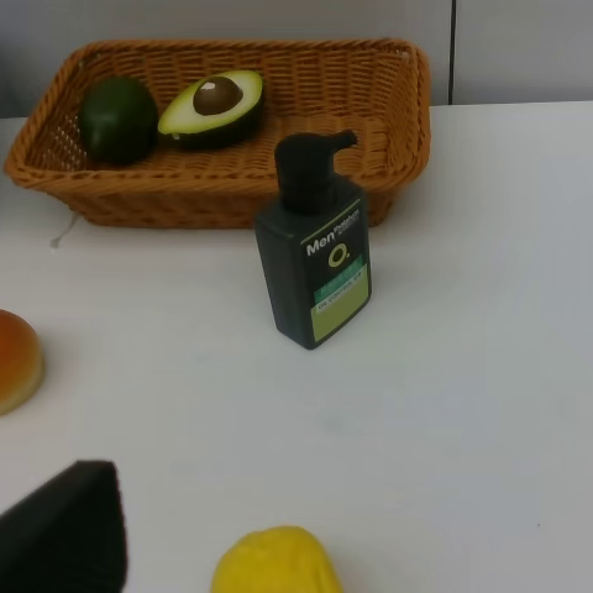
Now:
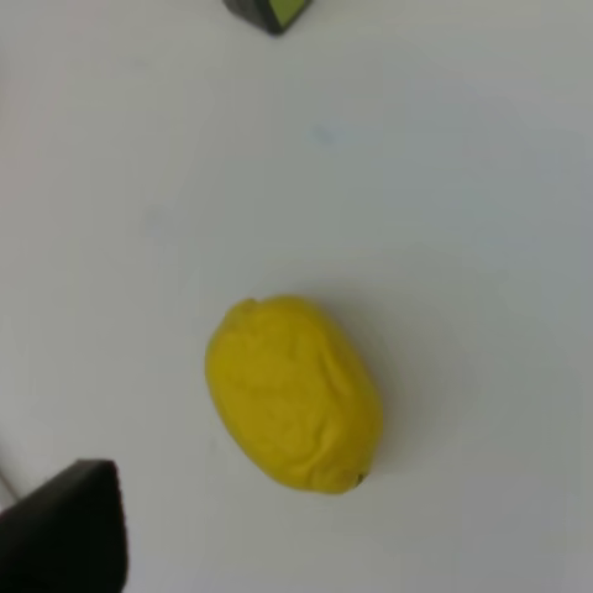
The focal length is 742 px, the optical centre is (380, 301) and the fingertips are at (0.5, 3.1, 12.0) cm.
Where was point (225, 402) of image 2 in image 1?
out of view
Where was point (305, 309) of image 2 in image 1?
[307, 535]
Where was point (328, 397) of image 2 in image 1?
out of view
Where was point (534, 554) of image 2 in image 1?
out of view
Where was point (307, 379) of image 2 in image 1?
[303, 585]
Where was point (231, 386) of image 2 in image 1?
[237, 586]
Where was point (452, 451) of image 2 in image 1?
out of view
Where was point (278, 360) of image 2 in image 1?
[281, 569]
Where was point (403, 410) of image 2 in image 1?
out of view
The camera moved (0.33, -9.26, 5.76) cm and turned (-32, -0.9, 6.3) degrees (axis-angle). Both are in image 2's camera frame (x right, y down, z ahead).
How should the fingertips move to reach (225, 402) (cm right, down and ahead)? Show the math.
Same point in image 1: out of view, so can't triangulate
Depth by eye ~ 28.2 cm
Right of the camera = (x - centre x) * depth / focal length = (225 - 380) * 28.2 / 742 = -5.9 cm
Down from the camera = (y - centre y) * depth / focal length = (402 - 301) * 28.2 / 742 = 3.8 cm
From the fingertips = (right, down, depth) - fingertips = (-5.9, 3.8, 28.2) - (0.5, 3.1, 12.0) = (-6.4, 0.7, 16.2) cm
Between the fingers? no
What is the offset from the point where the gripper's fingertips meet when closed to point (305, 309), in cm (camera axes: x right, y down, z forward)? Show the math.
Same point in image 1: (307, 535)
Lens distortion: small
Without the rotation = (307, 535) rotated by (32, 0.9, -6.3) degrees = (323, 116)
Disparity in y = 116 - 309 = -193 px
Pixels from centre = 116 - 301 = -185 px
Depth = (focal length * move down - pixels from centre * move ahead) / disparity = (742 * (-9.26) - (-185) * 5.76) / (-193) = (-6870.92 - (-1065.6)) / (-193) = -5805.32 / (-193) = 30.1 cm
Right of the camera = (x - centre x) * depth / focal length = (305 - 380) * 30.1 / 742 = -3.0 cm
Down from the camera = (y - centre y) * depth / focal length = (309 - 301) * 30.1 / 742 = 0.3 cm
From the fingertips = (right, down, depth) - fingertips = (-3.0, 0.3, 30.1) - (0.5, 3.1, 12.0) = (-3.5, -2.8, 18.1) cm
Between the fingers? no
